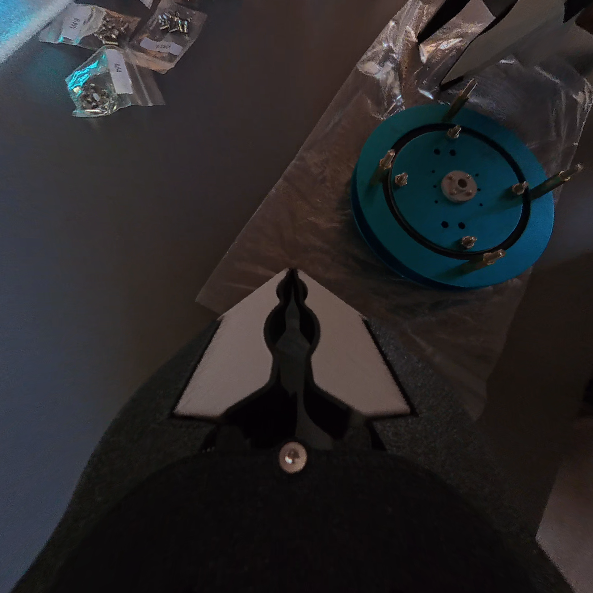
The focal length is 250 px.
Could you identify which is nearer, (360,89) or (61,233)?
(61,233)

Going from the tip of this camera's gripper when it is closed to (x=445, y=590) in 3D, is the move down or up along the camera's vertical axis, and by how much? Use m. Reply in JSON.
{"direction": "down", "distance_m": 0.058}

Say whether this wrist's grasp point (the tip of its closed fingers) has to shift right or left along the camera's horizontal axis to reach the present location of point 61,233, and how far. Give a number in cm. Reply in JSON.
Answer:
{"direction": "left", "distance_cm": 14.2}

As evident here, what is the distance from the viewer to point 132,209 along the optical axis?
0.156 meters

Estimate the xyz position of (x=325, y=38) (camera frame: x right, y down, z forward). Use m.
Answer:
(0.023, -0.204, 0.196)

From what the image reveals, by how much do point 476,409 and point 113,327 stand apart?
21.5 cm

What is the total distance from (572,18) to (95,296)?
341 millimetres

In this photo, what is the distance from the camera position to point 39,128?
163 millimetres

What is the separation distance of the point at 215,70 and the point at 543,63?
0.268 metres

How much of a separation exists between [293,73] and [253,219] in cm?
12.3

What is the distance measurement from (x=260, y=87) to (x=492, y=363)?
24.5 centimetres

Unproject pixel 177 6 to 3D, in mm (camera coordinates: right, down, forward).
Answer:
(-90, -221, 190)

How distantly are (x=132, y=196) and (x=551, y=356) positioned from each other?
283mm

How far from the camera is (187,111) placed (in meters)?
0.174

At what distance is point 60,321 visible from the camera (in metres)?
0.140

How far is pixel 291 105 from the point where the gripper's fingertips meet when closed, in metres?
0.128

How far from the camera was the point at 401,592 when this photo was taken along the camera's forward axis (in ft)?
0.120

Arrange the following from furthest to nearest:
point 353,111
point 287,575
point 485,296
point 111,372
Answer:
point 353,111 > point 485,296 > point 111,372 > point 287,575

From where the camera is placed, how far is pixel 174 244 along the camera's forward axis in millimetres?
154

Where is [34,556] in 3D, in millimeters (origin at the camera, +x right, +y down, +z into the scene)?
(-123, 122, 117)

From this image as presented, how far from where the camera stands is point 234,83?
0.182 metres

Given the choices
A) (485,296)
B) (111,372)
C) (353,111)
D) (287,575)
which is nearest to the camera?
(287,575)

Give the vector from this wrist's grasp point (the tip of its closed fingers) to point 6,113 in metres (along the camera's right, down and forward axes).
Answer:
(-0.190, -0.106, 0.011)

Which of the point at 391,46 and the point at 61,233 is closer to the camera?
the point at 61,233

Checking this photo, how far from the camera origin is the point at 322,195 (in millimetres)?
168

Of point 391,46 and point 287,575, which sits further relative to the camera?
point 391,46

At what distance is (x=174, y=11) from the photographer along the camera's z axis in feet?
0.619
